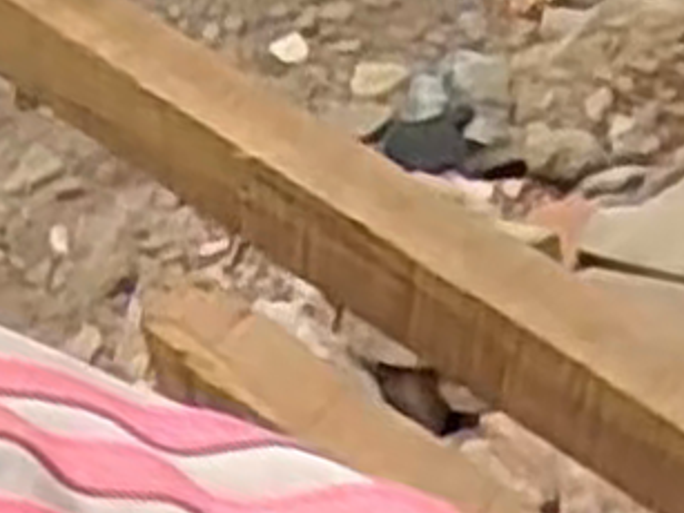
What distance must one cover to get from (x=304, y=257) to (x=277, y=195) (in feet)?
0.092

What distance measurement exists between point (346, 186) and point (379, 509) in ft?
1.393

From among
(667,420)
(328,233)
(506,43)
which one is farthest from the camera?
(506,43)

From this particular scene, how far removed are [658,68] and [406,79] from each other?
315mm

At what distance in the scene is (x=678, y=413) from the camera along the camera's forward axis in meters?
0.636

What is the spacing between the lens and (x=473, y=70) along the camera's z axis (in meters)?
2.144

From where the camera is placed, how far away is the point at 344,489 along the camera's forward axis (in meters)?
0.288

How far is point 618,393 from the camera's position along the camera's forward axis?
647 millimetres

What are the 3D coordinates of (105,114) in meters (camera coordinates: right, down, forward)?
(-0.103, -0.062, 0.784)

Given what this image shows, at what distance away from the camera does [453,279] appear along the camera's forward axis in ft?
2.247

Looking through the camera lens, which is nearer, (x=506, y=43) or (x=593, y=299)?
(x=593, y=299)

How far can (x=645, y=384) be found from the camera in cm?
64.1

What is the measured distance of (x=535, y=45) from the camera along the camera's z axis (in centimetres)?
218.6

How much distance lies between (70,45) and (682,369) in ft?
0.999

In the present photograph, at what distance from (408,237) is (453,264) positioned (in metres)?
0.022

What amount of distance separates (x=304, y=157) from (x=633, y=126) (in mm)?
1467

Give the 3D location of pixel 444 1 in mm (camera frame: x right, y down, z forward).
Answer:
(128, -319, 2234)

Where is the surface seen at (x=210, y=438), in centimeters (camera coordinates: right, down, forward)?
(-2.1, 3.0, 29.2)

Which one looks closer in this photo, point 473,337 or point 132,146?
point 473,337

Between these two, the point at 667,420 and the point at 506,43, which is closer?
the point at 667,420

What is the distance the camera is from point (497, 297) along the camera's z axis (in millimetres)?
672

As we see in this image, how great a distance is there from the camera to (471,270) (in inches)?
26.74

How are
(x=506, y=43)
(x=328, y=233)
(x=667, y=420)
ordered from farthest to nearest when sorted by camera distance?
(x=506, y=43)
(x=328, y=233)
(x=667, y=420)
